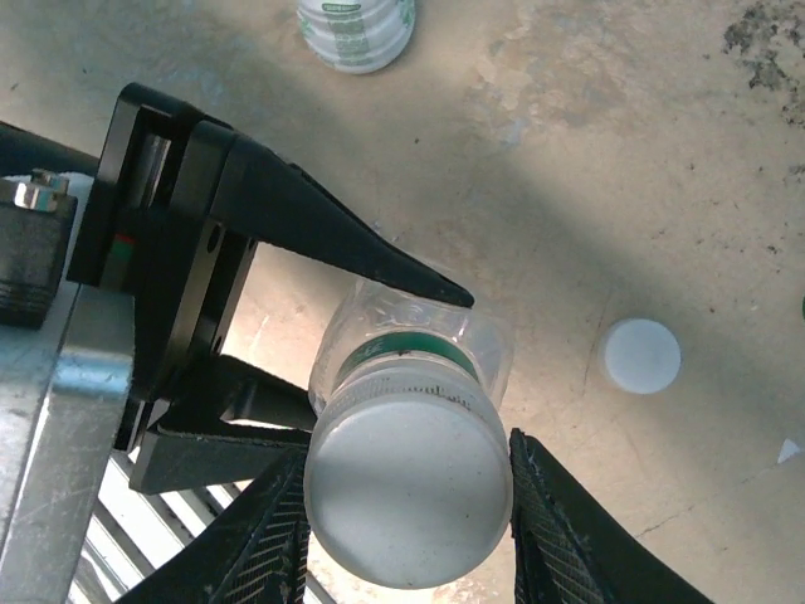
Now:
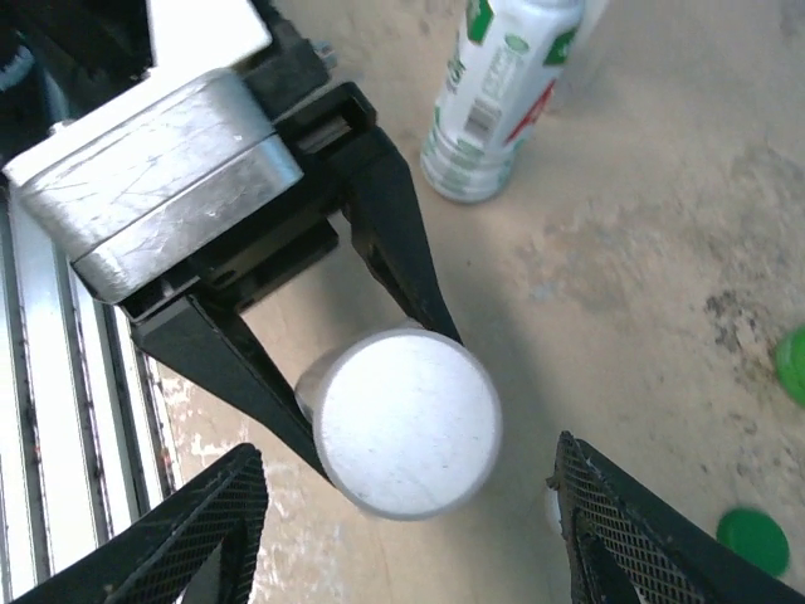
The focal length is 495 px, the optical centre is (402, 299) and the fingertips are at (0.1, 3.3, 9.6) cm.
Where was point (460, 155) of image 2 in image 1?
[339, 21]
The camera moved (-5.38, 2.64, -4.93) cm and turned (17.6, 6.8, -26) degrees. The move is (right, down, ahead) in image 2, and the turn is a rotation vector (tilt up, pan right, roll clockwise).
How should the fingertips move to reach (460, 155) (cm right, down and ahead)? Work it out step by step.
Same point in image 1: (339, 21)
Lens distortion: small
With the camera's turn undone = (339, 21) rotated by (-17.6, -6.8, 26) degrees = (374, 179)
Shift in x = 374 - 460 = -86 px
Pixels from centre = 374 - 402 = -28 px
Depth = (focal length * move right - pixels from centre * move ahead) / shift = (495 * (-5.38) - (-28) * (-4.93)) / (-86) = (-2663.1 - 138.04) / (-86) = -2801.14 / (-86) = 32.6 cm
Right of the camera = (x - centre x) * depth / focal length = (460 - 402) * 32.6 / 495 = 3.8 cm
Down from the camera = (y - centre y) * depth / focal length = (155 - 299) * 32.6 / 495 = -9.5 cm
From the fingertips = (right, down, depth) - fingertips = (3.8, -9.5, 32.6) - (0.1, 3.3, 9.6) = (3.7, -12.8, 23.0) cm
If I closed now, would that point be between the fingertips? no
